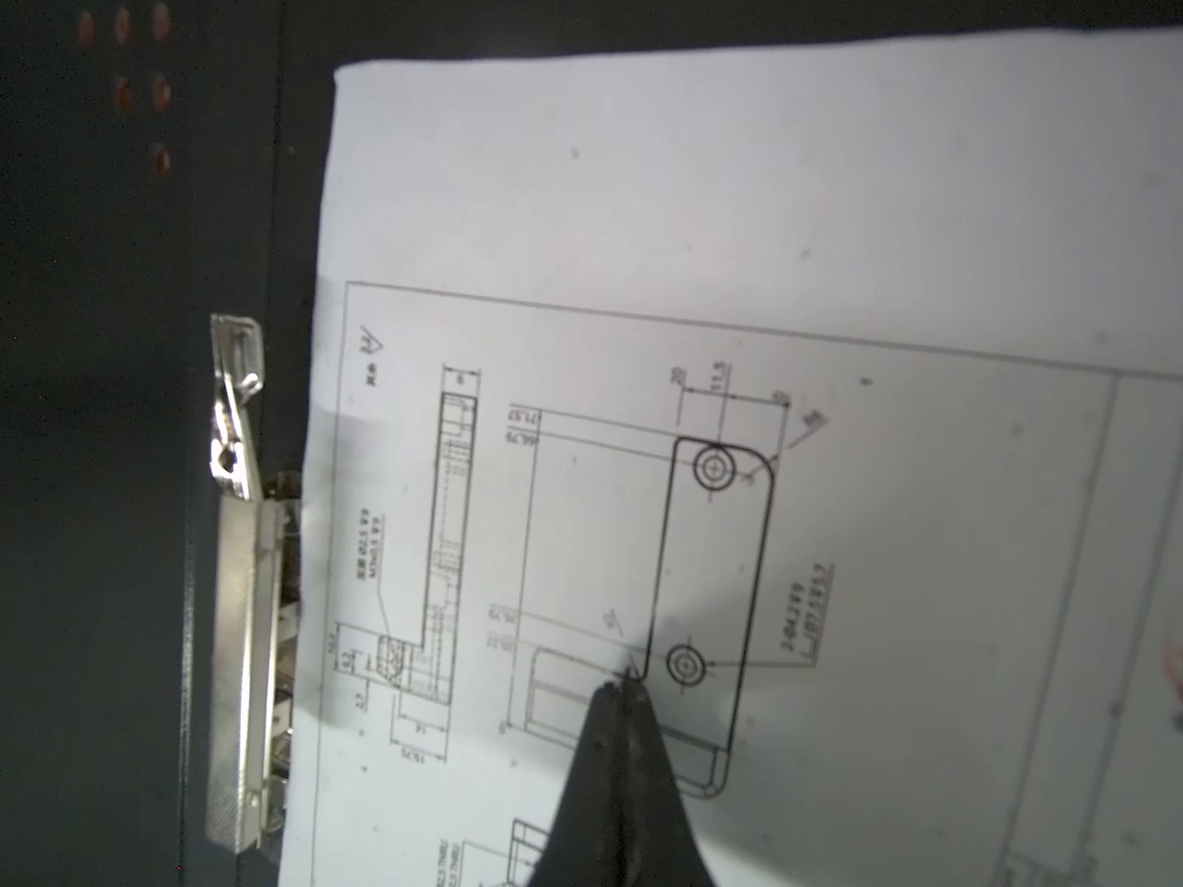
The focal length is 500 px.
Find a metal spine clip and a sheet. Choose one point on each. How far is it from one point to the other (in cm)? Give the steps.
Metal spine clip: pixel (259, 512), depth ≈ 11.0 cm
Sheet: pixel (826, 367), depth ≈ 8.2 cm
Difference in the image plane ≈ 11.6 cm
Depth difference = 11.0 - 8.2 = 2.8 cm
Straight-line distance = √(difference in the image plane² + depth difference²) = √(11.6² + 2.8²) = 11.9 cm
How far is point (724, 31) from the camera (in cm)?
8.2
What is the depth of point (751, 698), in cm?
9.0
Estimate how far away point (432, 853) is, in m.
0.12
